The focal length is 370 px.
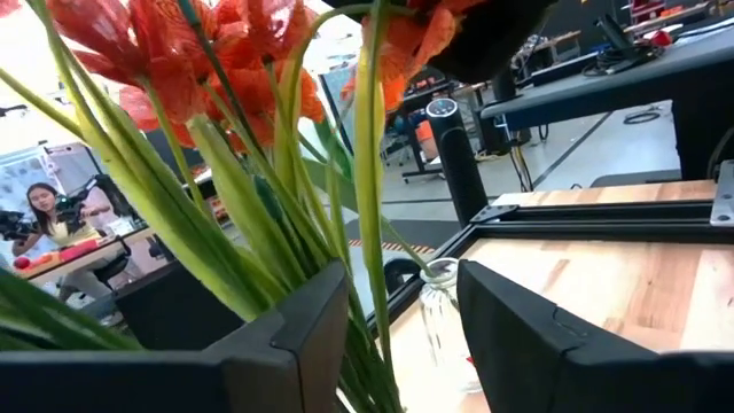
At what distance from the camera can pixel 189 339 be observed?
2.312 m

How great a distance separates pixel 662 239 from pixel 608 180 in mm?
2530

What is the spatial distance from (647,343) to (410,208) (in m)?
3.295

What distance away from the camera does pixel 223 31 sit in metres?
0.098

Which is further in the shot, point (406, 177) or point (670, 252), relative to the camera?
point (406, 177)

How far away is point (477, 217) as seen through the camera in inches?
24.15

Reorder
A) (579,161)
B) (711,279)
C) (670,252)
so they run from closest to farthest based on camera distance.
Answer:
1. (711,279)
2. (670,252)
3. (579,161)

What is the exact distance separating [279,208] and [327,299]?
0.133 feet

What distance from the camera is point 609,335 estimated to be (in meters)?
0.063

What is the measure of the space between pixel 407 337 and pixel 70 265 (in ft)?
8.241

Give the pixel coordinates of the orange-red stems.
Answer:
[367,218]

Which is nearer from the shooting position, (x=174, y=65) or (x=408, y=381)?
(x=174, y=65)

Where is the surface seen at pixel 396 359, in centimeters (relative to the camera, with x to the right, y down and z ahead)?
(2.7, 15.7, 39.0)

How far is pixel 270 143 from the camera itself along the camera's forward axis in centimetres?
10.8

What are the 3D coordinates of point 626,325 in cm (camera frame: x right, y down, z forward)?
(22.7, 10.2, 32.5)

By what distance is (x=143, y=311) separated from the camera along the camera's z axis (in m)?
2.167

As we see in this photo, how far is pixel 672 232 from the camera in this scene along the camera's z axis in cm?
40.5

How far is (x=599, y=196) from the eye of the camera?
1.821 ft
